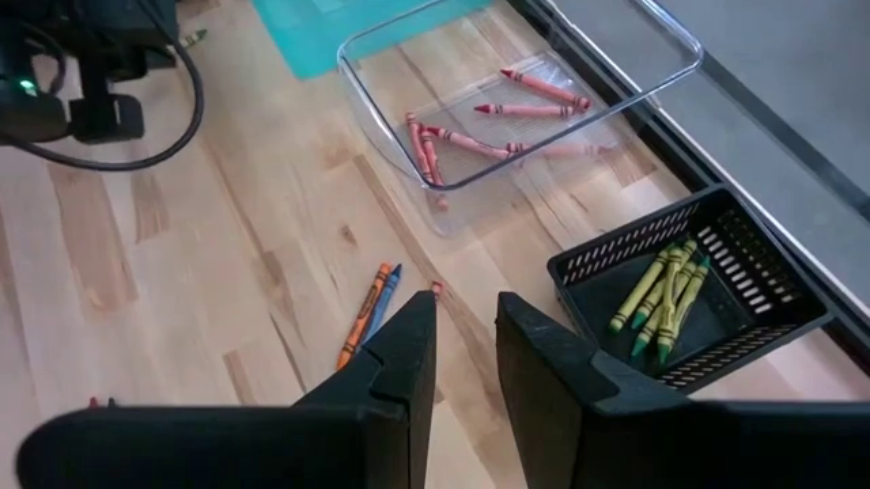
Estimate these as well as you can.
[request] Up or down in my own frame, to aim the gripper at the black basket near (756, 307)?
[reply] down
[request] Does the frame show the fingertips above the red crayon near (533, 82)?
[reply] no
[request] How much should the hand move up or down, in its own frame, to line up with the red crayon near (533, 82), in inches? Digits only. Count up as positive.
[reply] 2.0
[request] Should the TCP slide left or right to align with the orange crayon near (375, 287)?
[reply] left
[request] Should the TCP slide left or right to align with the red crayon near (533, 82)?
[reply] right
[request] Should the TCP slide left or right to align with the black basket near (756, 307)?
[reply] right
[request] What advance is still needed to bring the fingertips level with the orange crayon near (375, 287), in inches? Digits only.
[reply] 8.5
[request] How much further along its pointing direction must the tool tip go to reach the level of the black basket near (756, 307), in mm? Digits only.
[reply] 193
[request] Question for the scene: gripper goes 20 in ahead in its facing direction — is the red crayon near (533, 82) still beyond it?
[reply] no
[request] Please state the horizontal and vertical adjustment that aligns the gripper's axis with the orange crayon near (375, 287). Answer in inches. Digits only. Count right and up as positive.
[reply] (-2.1, -3.9)
